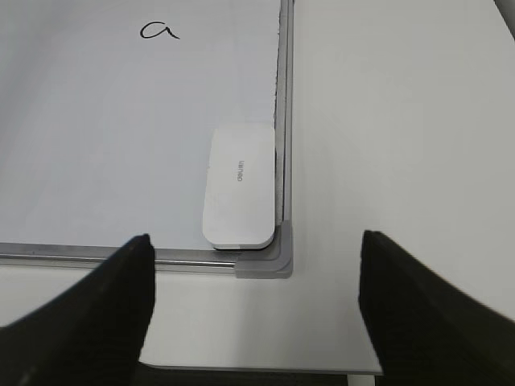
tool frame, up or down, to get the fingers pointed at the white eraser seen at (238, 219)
Down
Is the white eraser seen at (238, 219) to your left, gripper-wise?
Yes
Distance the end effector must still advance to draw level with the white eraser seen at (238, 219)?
18.7 cm
